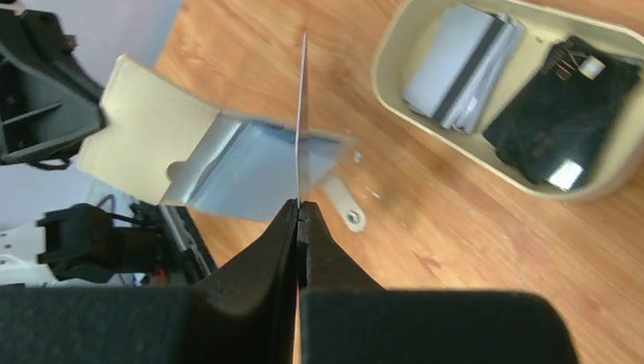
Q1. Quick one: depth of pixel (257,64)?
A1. around 21.2 inches

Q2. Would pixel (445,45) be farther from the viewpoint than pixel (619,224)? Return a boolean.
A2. true

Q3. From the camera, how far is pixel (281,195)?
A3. around 11.2 inches

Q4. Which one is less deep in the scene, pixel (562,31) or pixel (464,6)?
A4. pixel (562,31)

